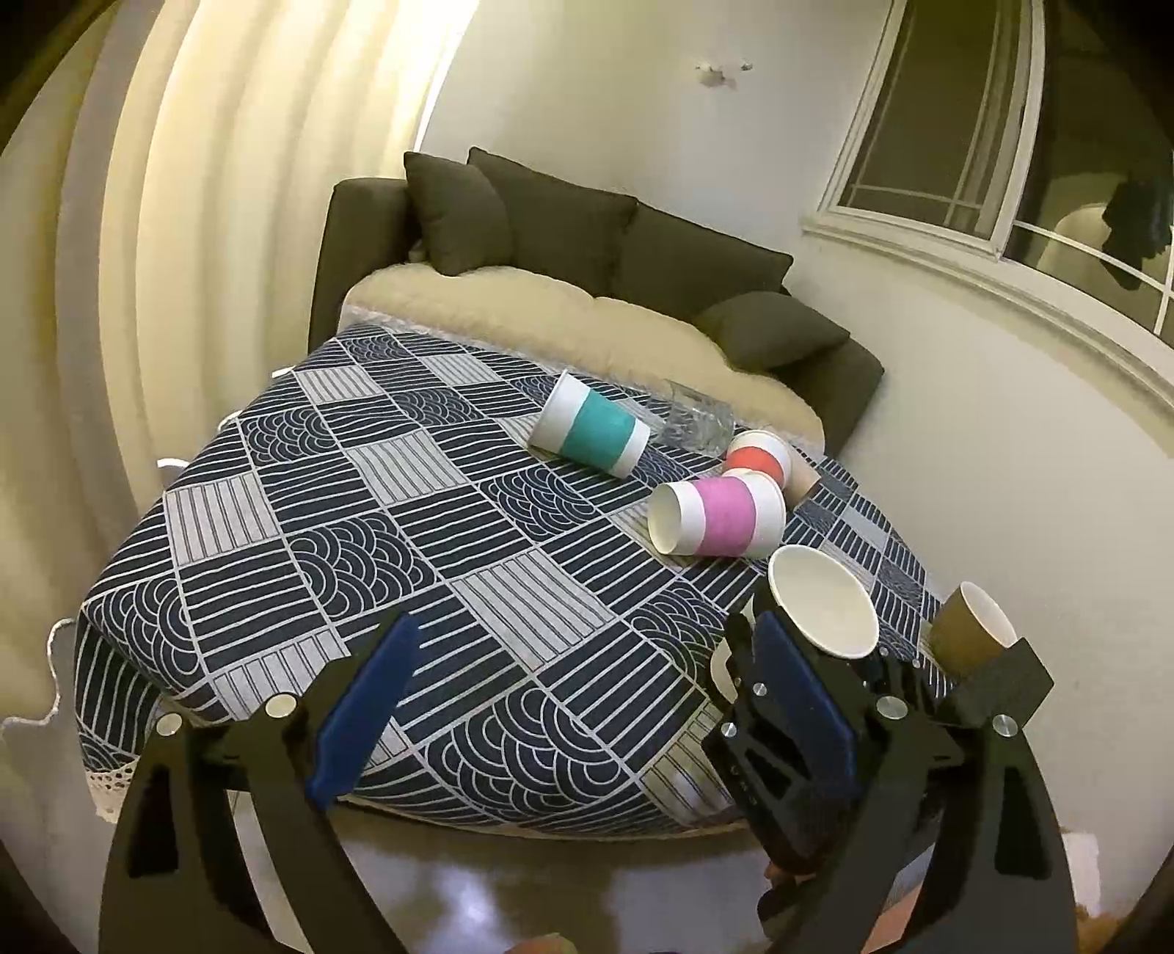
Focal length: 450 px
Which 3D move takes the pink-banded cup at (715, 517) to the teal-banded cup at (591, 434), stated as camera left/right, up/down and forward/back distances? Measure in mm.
Left: 90 mm, up: 67 mm, forward: 56 mm

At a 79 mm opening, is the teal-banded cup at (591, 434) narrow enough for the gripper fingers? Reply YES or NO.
YES

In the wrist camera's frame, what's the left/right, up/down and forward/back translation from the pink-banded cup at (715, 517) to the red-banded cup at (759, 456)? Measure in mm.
Right: 73 mm, up: 53 mm, forward: 95 mm

